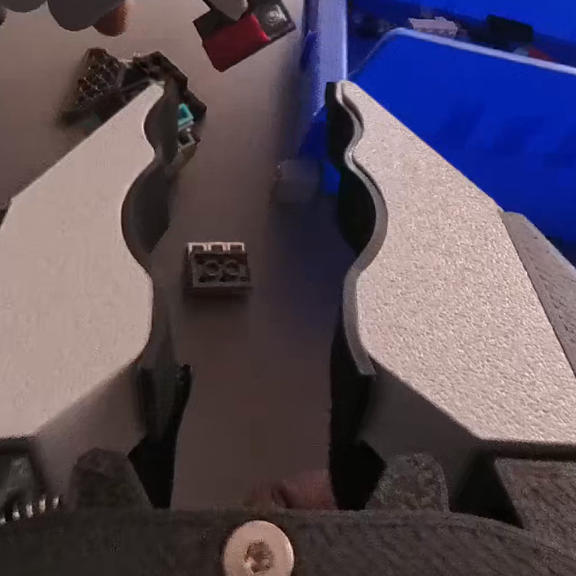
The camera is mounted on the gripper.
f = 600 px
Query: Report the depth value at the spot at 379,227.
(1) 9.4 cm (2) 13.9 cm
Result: (1)
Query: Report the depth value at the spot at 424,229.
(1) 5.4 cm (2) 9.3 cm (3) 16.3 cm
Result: (2)
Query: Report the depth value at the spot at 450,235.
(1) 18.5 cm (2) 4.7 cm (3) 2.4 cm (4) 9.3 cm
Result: (4)
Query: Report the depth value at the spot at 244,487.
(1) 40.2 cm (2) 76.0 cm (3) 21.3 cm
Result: (3)
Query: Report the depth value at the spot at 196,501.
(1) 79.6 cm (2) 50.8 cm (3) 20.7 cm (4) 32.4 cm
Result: (3)
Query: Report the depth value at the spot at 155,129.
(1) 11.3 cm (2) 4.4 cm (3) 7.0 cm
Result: (1)
